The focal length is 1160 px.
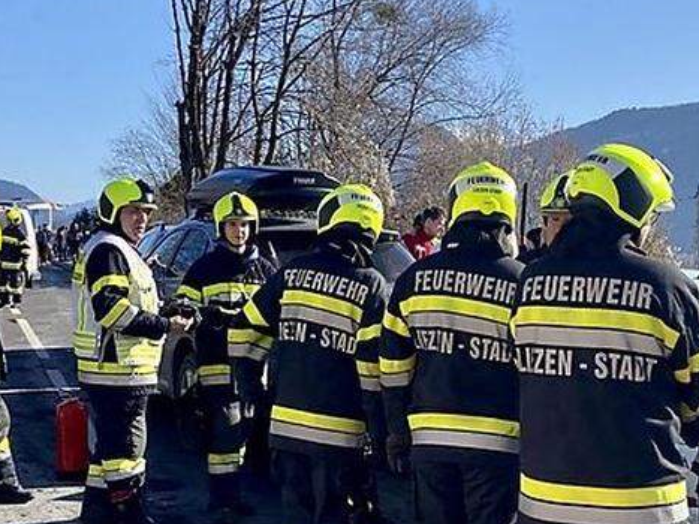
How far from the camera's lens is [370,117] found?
117 ft

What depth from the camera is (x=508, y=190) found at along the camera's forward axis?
4398mm

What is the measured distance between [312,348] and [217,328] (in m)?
2.32

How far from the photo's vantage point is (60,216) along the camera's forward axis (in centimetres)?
6468

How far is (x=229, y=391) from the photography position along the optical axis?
699 cm

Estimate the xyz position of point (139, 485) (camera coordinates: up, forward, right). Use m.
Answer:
(-1.21, 6.23, -1.13)

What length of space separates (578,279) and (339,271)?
1.61 m

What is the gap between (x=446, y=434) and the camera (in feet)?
13.8

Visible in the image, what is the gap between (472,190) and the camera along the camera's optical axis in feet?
14.3

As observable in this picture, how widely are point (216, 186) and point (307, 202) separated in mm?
1302

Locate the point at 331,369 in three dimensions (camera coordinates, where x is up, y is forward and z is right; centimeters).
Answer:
(-46, 490, -7)

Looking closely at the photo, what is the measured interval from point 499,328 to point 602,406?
78cm

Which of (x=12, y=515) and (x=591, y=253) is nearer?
(x=591, y=253)

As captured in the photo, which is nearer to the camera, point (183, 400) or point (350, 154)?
point (183, 400)

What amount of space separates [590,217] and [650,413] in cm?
64

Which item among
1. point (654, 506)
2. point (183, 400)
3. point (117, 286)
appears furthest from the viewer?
point (183, 400)

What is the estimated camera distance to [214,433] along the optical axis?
6.97 m

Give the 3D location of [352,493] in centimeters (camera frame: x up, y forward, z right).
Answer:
(-99, 489, 1)

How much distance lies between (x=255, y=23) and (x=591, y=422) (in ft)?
104

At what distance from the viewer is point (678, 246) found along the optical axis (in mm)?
37578

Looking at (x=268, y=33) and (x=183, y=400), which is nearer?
(x=183, y=400)

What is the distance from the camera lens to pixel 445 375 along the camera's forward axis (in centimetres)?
422

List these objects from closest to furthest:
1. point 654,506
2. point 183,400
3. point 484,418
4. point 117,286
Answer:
point 654,506
point 484,418
point 117,286
point 183,400
